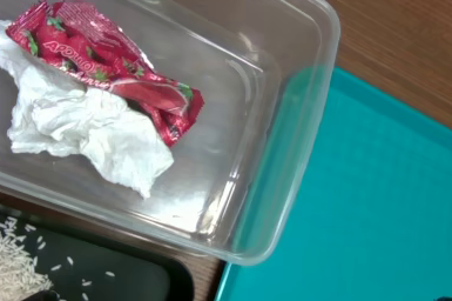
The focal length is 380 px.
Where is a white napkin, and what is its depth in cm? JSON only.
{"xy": [74, 119], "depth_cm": 25.7}
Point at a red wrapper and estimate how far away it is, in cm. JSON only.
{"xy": [61, 31], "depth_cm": 25.1}
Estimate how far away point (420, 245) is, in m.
0.395
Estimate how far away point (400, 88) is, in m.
0.414
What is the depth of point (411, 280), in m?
0.386
